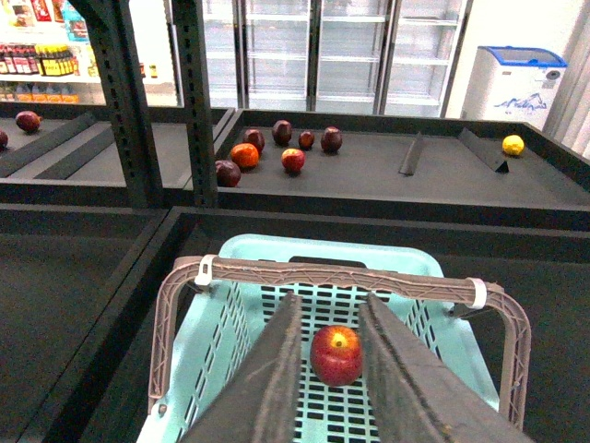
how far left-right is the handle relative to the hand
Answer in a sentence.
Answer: The left-right offset of the handle with respect to the end effector is 0.027 metres to the right.
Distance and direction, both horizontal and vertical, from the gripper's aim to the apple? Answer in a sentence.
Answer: For a straight-on approach to the apple, shift the end effector 0.043 metres to the right and 0.287 metres down.
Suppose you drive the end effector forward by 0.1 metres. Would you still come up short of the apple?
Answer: yes
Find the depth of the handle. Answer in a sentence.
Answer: The camera is separated from the handle by 0.281 metres.
